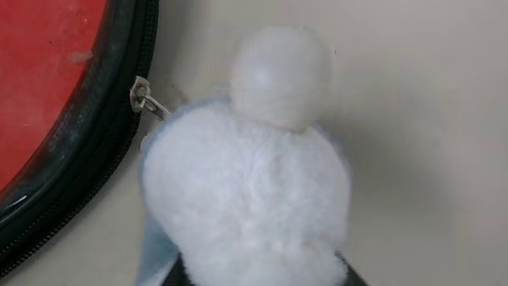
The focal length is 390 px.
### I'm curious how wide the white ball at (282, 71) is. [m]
0.018 m

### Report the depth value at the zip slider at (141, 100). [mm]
140 mm

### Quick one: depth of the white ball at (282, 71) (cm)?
6.5 cm

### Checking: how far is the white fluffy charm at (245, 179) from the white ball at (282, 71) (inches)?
0.8 in

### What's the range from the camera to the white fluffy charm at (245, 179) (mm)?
66 mm

